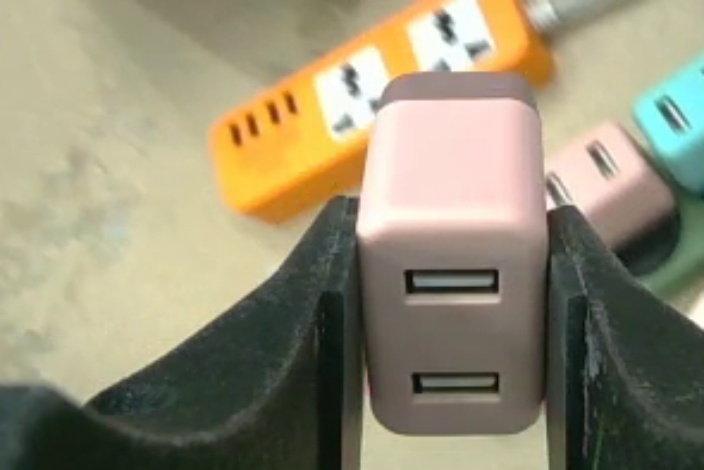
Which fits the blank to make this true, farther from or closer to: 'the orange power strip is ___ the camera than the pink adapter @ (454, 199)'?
farther from

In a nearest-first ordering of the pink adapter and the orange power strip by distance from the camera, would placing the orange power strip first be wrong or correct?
wrong

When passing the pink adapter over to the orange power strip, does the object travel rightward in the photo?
no

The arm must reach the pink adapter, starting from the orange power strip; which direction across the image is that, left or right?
right

